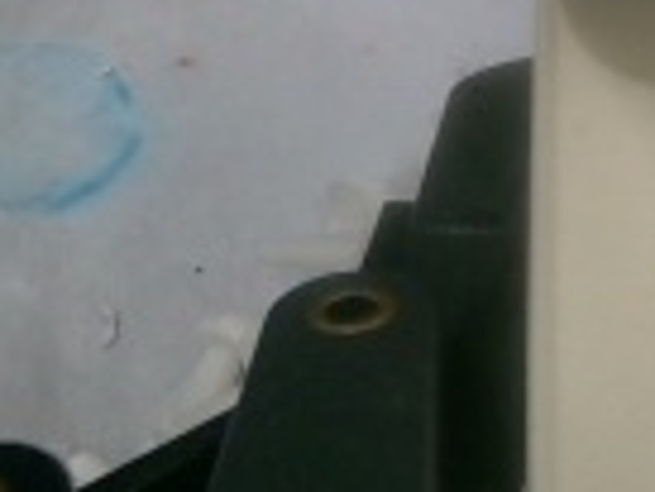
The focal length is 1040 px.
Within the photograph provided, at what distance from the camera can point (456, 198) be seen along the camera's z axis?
0.09 m

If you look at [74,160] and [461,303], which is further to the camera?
[74,160]

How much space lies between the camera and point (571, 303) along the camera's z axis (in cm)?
7.6

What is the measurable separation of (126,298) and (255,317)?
0.02 meters

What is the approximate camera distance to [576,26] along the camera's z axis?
88mm

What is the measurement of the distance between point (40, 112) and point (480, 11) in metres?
0.10

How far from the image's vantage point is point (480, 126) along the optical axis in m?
0.09

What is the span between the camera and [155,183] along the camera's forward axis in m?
0.23

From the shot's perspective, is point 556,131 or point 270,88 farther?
point 270,88

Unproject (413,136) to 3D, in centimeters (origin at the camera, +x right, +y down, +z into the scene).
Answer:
(1.9, -2.5, 23.7)

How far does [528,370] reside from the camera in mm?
75

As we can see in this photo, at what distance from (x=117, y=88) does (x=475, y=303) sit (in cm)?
17.7

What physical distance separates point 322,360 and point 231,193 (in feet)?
0.52

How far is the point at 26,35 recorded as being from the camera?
25.3 centimetres

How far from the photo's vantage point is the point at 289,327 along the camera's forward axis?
0.07 m

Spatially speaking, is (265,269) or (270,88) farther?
(270,88)

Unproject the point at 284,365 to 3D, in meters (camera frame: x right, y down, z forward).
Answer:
(-0.002, 0.008, 0.071)
